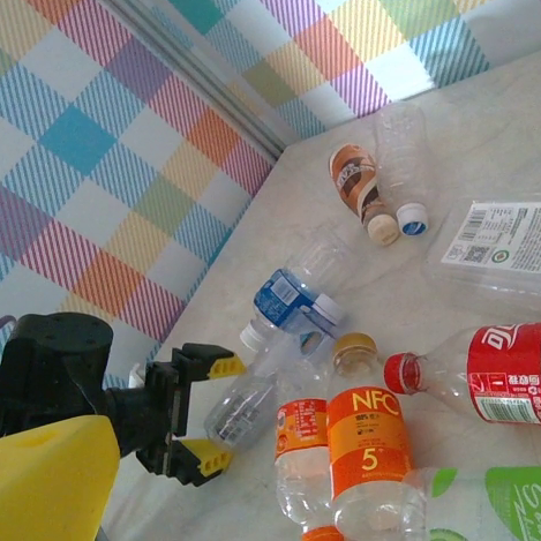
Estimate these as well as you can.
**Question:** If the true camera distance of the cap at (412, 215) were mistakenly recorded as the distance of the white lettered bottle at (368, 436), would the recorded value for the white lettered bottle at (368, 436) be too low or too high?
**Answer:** too high

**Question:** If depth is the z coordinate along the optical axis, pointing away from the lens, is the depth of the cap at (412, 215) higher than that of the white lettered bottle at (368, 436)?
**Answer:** yes

